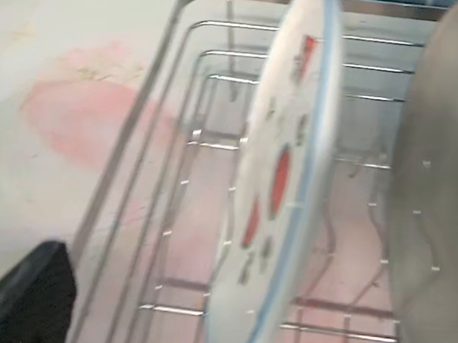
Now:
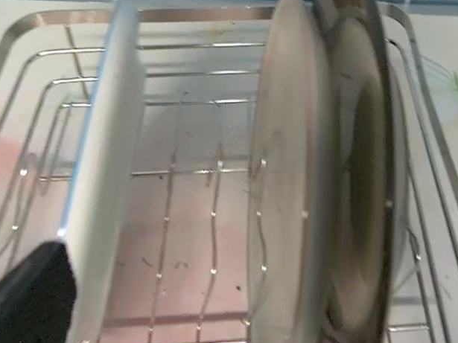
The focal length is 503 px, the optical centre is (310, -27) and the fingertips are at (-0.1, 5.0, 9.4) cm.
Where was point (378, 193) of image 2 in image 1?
out of view
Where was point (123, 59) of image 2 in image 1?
[334, 39]
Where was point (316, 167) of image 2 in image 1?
out of view
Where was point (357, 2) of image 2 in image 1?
out of view
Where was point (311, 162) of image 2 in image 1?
out of view
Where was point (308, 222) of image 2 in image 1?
out of view
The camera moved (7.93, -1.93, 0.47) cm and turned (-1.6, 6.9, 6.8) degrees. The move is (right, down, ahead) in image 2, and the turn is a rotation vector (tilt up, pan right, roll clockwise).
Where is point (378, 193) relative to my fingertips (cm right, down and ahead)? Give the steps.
In image 1: out of view, so can't triangulate
Estimated depth ≈ 20.8 cm
Right of the camera ≈ 2.8 cm
Down from the camera ≈ 8.5 cm
Offset = (right, down, depth) - fingertips = (2.8, 8.5, 20.8) - (-0.1, 5.0, 9.4) = (2.9, 3.5, 11.4) cm
Would closing now pinch that exact spot? no
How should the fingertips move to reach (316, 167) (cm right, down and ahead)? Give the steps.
In image 1: out of view, so can't triangulate
Estimated depth ≈ 21.5 cm
Right of the camera ≈ 0.3 cm
Down from the camera ≈ 7.7 cm
Offset = (right, down, depth) - fingertips = (0.3, 7.7, 21.5) - (-0.1, 5.0, 9.4) = (0.4, 2.7, 12.1) cm
Would closing now pinch that exact spot? no
